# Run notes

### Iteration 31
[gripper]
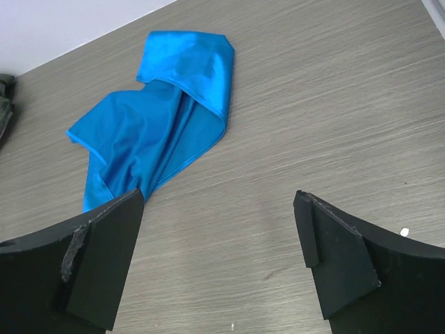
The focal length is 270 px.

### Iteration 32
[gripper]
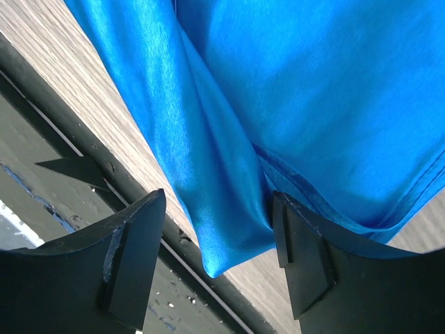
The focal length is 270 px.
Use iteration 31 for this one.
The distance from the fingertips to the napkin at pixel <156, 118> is 0.330 m.
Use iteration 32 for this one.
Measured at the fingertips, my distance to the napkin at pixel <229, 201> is 0.009 m.
